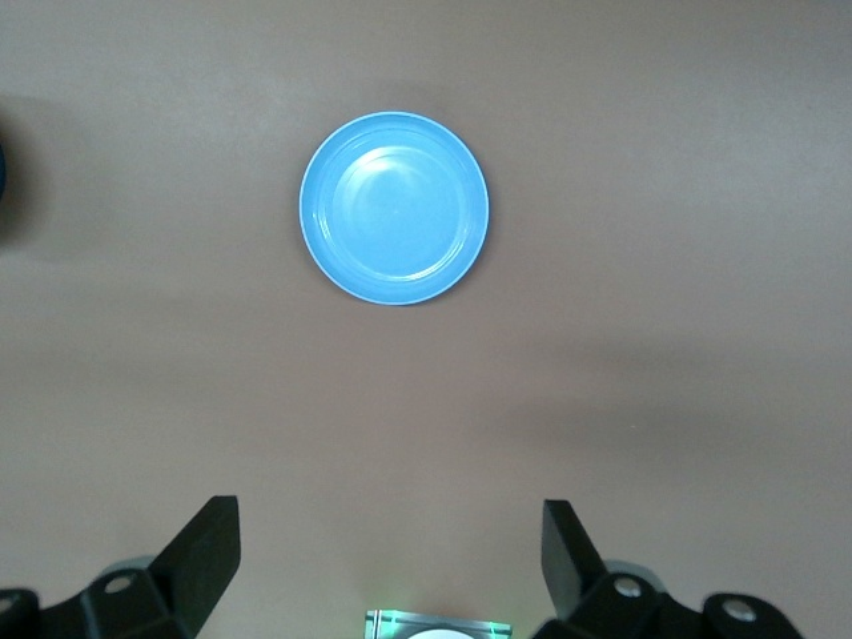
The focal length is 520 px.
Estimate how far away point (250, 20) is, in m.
0.518
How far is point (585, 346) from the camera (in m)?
0.584
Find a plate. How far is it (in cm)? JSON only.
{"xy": [394, 193], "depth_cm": 54.4}
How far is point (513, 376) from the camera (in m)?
0.594
